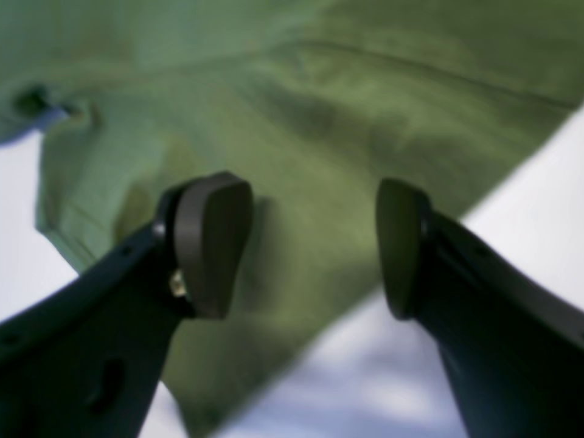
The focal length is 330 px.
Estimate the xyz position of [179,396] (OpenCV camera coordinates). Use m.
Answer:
(-0.059, 0.093, 0.177)

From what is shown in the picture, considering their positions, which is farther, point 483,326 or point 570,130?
point 570,130

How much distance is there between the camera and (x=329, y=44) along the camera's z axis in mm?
134

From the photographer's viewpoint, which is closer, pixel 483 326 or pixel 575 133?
pixel 483 326

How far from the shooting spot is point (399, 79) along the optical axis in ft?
0.41

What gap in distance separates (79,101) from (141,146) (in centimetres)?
6.5

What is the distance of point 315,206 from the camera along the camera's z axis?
12.7 cm

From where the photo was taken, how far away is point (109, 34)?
0.602 ft

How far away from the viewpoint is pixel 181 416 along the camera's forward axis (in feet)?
0.58

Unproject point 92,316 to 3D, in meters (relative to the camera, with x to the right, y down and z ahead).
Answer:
(-0.037, 0.018, 0.063)

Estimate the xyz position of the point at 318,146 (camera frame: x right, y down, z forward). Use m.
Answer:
(0.010, -0.027, 0.124)

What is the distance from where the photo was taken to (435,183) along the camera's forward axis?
12.1cm

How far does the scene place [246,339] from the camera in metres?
0.16

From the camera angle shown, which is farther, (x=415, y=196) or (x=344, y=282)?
(x=344, y=282)

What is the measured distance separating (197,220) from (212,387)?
123 millimetres

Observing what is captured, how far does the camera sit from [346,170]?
0.396 ft

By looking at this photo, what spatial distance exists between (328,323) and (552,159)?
10.4 centimetres

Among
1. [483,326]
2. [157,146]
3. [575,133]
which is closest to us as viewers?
[483,326]

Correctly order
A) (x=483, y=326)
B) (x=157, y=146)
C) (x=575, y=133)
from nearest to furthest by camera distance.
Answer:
(x=483, y=326) → (x=575, y=133) → (x=157, y=146)

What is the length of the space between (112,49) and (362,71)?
13.8 centimetres

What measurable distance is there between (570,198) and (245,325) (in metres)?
0.14

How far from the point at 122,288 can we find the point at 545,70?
0.14 meters

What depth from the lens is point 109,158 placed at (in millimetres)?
163
